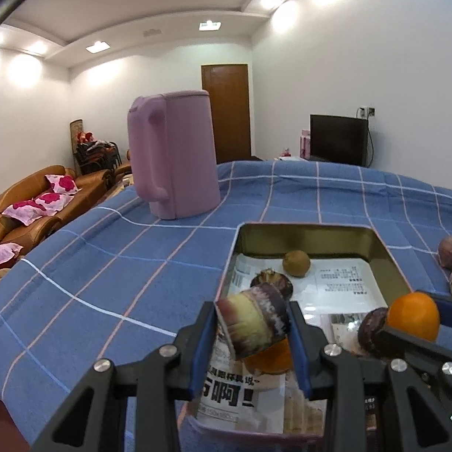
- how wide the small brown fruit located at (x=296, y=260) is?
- 2.8 centimetres.
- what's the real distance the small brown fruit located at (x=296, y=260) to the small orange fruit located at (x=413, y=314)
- 13.6 centimetres.
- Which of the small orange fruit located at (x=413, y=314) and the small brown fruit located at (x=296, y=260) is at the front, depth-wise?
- The small orange fruit.
